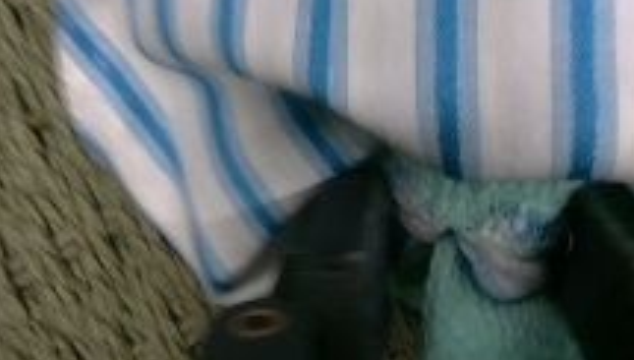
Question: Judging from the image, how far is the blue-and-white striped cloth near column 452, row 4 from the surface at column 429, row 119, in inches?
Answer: That's roughly 0.5 inches.

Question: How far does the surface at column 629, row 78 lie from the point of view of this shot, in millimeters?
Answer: The camera is 68 millimeters from the surface at column 629, row 78.

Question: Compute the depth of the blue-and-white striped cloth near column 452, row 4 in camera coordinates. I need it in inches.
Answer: About 2.8 inches from the camera.

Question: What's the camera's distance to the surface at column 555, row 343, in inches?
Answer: Roughly 3.5 inches.

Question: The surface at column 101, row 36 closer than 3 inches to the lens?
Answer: No

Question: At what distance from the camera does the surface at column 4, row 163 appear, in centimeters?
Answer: Maybe 14.1 centimeters.

